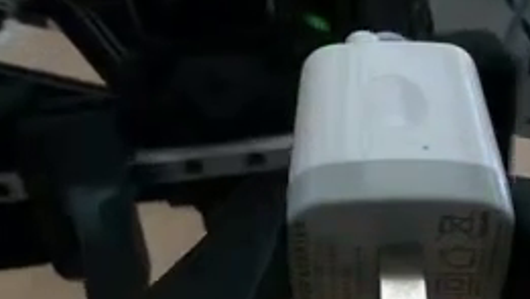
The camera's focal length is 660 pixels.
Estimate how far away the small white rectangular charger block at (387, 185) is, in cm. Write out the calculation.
True size ≈ 2.9 cm
Opposite edges: (289, 185), (508, 185)
Apparent size = 508 - 289 = 219 px
Depth = focal length * true size / apparent size = 660 * 2.9 / 219 = 8.7 cm
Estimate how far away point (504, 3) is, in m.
3.922
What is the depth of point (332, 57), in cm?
11.2
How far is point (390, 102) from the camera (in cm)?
10.1
